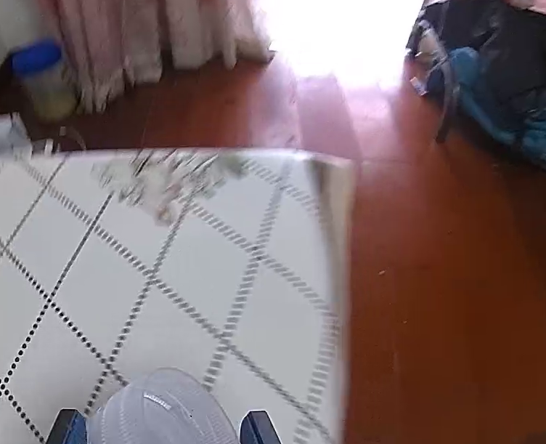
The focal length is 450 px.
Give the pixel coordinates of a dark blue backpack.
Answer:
(542, 90)

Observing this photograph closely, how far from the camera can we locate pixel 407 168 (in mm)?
989

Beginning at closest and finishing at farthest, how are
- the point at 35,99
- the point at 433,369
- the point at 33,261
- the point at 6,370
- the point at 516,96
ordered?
the point at 6,370, the point at 33,261, the point at 433,369, the point at 516,96, the point at 35,99

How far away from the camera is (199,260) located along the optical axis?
0.28 m

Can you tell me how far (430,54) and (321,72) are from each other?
333 mm

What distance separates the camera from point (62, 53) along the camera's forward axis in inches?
38.57

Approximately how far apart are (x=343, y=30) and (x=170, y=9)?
606 millimetres

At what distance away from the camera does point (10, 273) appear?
0.27 m

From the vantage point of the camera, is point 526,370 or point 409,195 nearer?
point 526,370

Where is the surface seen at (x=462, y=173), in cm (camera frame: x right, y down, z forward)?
(45.5, -13.0, 99.9)

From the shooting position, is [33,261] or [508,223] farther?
[508,223]

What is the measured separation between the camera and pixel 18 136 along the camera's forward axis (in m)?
0.88

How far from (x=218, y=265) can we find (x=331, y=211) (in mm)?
109

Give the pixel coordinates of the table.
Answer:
(202,287)

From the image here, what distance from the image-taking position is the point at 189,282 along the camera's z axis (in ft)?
0.89

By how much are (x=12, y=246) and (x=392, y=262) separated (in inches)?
27.12

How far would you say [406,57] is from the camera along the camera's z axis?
131.3 cm

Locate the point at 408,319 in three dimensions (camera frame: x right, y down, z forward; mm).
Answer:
(245, 160, 759)

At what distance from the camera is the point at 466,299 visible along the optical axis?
79.2 cm
